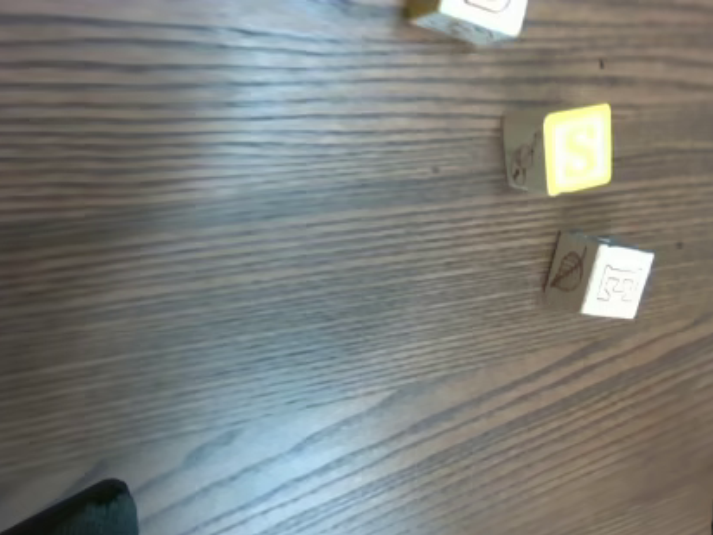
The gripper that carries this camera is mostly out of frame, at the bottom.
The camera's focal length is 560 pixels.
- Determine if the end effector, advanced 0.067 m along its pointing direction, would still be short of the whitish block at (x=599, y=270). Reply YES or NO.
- YES.
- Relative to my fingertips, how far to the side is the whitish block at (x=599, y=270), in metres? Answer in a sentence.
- In the left-right direction, the whitish block at (x=599, y=270) is displaced from the claw by 0.075 m right.
